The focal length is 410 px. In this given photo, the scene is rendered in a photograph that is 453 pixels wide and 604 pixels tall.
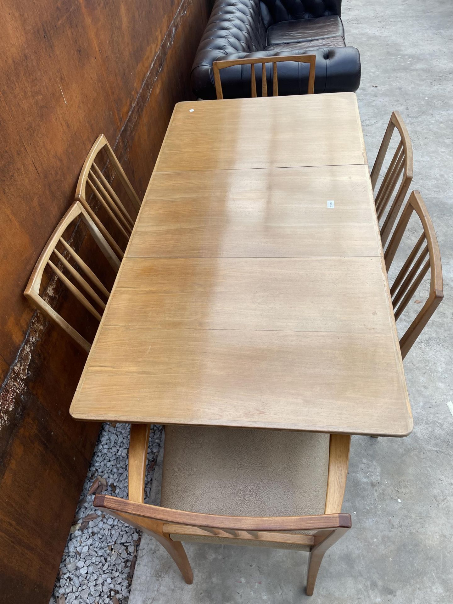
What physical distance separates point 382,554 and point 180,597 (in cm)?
72

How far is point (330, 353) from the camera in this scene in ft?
3.60

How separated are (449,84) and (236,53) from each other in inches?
83.4

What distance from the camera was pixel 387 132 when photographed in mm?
1764

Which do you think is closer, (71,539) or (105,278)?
(71,539)

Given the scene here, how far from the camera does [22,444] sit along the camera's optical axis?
1.27m

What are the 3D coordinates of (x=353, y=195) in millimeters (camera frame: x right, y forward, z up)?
(459, 1482, 387)

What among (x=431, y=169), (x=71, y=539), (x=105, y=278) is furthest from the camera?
(x=431, y=169)

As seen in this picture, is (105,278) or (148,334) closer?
(148,334)

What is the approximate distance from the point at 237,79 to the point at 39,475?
228 centimetres

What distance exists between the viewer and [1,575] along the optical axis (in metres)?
1.16

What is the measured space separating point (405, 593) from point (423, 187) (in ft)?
7.48

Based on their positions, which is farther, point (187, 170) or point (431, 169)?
point (431, 169)

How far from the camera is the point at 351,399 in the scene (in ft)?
3.33

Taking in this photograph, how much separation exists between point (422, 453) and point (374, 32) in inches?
178

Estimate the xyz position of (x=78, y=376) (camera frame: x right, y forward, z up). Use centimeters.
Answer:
(-59, 164, -30)

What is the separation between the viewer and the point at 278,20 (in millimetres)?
3818

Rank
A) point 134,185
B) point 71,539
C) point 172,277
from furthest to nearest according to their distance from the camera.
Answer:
1. point 134,185
2. point 71,539
3. point 172,277

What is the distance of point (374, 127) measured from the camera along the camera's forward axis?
3.21 meters

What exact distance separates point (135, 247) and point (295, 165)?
0.72m

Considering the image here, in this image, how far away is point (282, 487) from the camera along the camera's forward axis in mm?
1148

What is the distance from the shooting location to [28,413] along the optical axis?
130cm

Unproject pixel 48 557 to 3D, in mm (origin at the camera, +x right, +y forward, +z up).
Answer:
(-614, 1410, -882)
